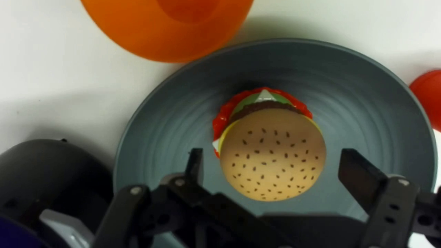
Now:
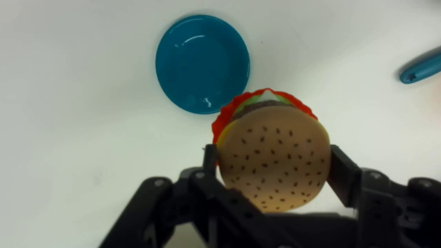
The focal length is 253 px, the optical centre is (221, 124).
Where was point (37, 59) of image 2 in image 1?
out of view
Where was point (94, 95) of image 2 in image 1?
out of view
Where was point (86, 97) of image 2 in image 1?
out of view
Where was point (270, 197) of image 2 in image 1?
moved
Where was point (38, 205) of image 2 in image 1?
out of view
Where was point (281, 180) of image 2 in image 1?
moved
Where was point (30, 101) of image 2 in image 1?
out of view
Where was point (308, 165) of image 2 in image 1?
moved
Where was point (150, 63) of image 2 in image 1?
out of view
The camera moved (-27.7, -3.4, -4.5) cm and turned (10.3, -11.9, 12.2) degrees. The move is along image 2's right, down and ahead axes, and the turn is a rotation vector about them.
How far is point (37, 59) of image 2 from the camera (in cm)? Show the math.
Same point in image 1: out of view, so can't triangulate
Depth ≈ 29.1 cm
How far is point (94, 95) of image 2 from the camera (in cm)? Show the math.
Same point in image 1: out of view, so can't triangulate
Depth ≈ 29.3 cm
